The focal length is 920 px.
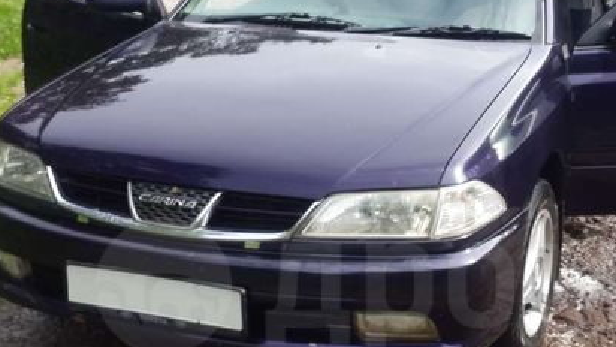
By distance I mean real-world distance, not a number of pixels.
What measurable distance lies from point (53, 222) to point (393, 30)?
4.68ft

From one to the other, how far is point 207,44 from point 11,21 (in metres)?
4.91

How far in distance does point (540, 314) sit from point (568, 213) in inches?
22.3

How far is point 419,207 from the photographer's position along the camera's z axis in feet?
7.83

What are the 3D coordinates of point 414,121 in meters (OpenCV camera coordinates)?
(0.31, -0.15, 2.63)

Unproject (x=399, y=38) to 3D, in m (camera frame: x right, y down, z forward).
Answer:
(0.33, -0.49, 3.32)

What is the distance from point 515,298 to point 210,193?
938 millimetres

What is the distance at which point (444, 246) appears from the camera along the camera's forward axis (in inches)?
94.3

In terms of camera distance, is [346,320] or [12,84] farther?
[12,84]

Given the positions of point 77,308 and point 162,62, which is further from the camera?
point 162,62

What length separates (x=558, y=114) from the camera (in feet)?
10.4

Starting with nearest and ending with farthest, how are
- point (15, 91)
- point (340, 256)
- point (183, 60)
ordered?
point (340, 256) < point (183, 60) < point (15, 91)

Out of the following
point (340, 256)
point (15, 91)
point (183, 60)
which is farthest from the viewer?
point (15, 91)

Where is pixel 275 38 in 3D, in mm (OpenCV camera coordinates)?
(-118, -500, 3397)

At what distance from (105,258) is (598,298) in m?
1.93

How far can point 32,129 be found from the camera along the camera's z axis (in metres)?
2.81

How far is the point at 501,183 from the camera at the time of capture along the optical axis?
2.56 m

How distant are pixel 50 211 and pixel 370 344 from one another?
0.98 metres

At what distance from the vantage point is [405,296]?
238 centimetres

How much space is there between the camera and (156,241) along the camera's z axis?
249cm

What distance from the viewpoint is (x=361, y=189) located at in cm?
238

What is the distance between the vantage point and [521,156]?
8.92 ft

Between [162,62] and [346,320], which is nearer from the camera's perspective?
[346,320]
